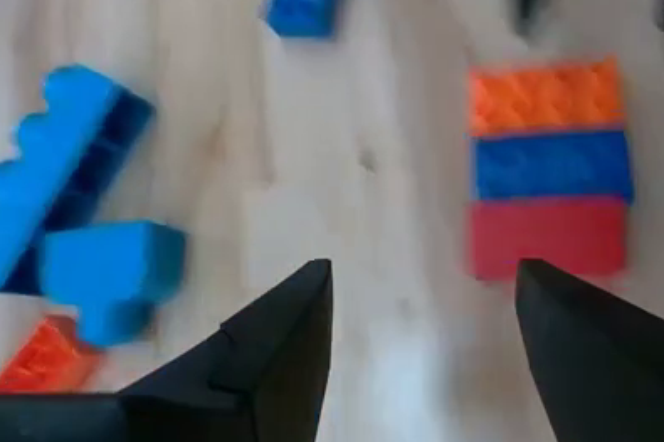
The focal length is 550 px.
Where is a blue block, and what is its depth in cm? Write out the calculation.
Position in the image: (44, 187)
Opposite edges: (13, 160), (92, 210)
Span in pixels = √((92 − 13)² + (210 − 160)²) = 93 px
True span ≈ 5.0 cm
Distance from the camera = focal length × true span ÷ span in pixels = 550 × 5.0 ÷ 93 = 29.6 cm
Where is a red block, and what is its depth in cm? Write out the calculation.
Position in the image: (563, 231)
Opposite edges: (469, 240), (624, 235)
Span in pixels = √((624 − 469)² + (240 − 235)²) = 155 px
True span ≈ 5.9 cm
Distance from the camera = focal length × true span ÷ span in pixels = 550 × 5.9 ÷ 155 = 20.9 cm
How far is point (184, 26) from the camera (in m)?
0.333
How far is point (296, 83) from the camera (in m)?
0.301
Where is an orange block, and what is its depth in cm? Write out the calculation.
Position in the image: (560, 96)
Opposite edges: (471, 104), (618, 92)
Span in pixels = √((618 − 471)² + (104 − 92)²) = 147 px
True span ≈ 6.3 cm
Distance from the camera = focal length × true span ÷ span in pixels = 550 × 6.3 ÷ 147 = 23.6 cm
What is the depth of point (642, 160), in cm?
24.1
